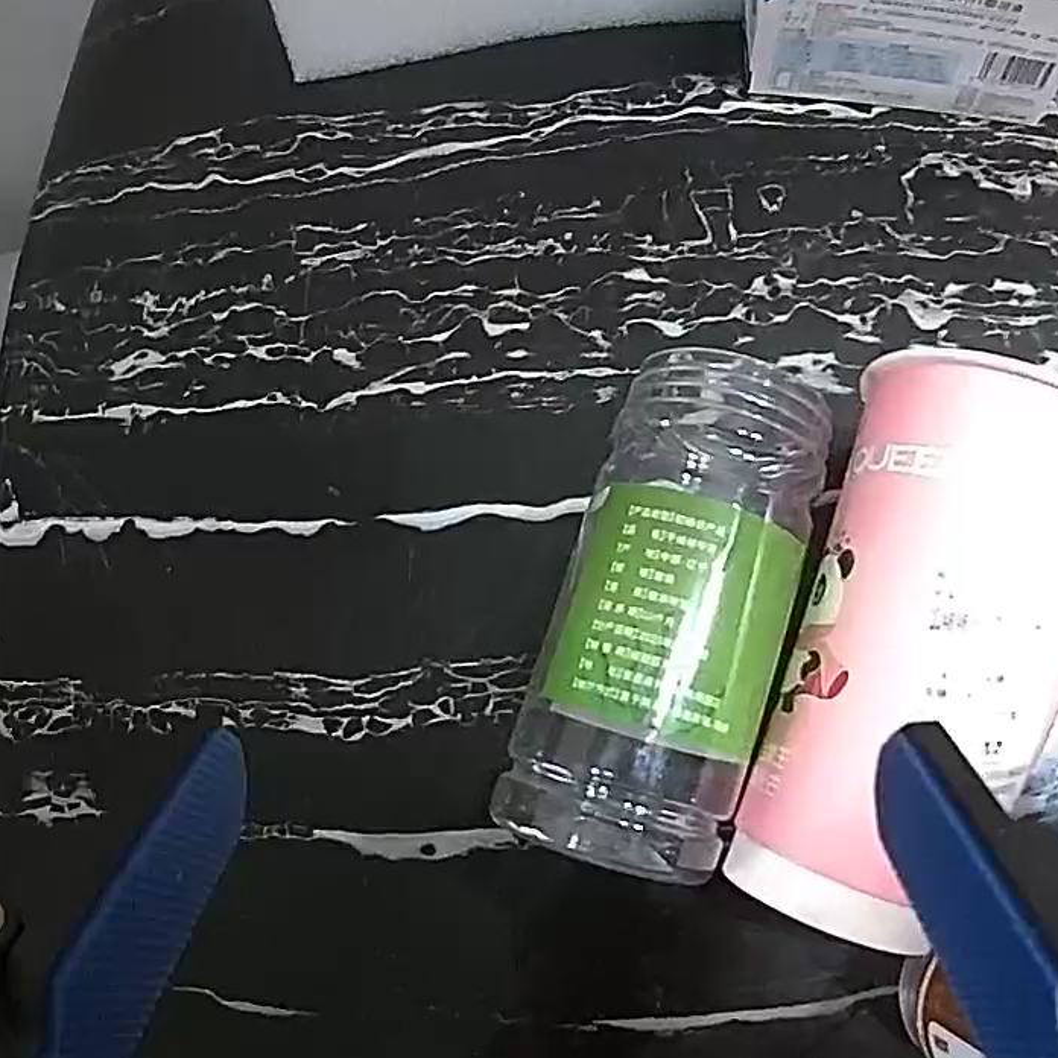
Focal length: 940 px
**Suppose a fan blew on the pink paper cup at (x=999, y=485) from the side that faces the centre of the picture. Which way would it get pushed, left or right?**
Right.

**If this photo were flipped top to bottom, which half would the pink paper cup appear in, right or left?**
Right.

